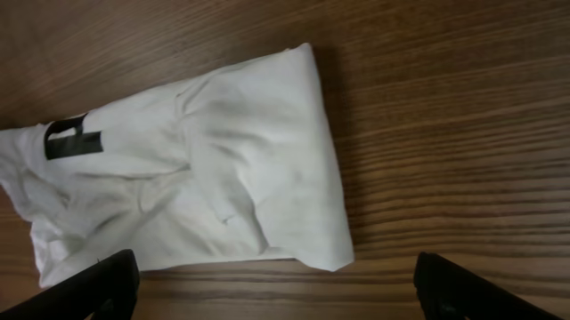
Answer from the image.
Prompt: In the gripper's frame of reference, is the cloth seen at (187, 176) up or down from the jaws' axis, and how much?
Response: Shift 5.0cm down.

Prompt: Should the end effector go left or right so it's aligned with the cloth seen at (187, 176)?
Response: Should be left.

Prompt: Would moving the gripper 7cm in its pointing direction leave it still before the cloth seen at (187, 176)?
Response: yes

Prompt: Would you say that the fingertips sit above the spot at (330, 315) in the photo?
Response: Yes.

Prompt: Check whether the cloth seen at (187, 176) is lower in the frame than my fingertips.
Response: No.

